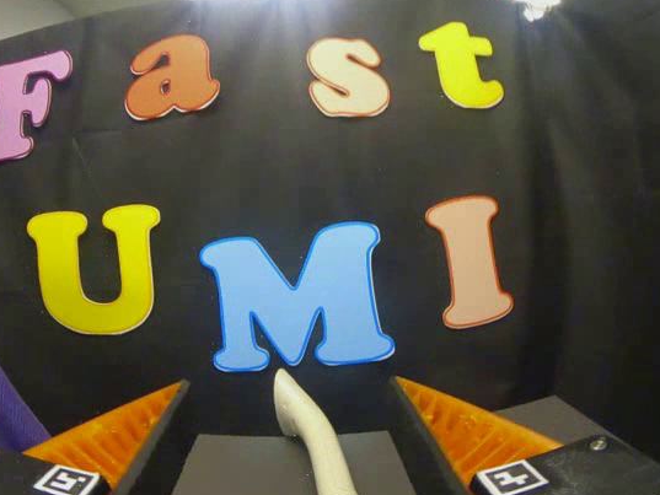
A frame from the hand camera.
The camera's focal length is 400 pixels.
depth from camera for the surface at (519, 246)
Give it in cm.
About 80.3 cm
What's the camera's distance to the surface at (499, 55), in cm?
About 83.4 cm
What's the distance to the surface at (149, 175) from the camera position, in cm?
About 75.7 cm
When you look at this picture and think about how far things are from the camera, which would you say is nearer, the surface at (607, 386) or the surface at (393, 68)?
The surface at (607, 386)
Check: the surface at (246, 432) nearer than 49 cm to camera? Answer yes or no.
No
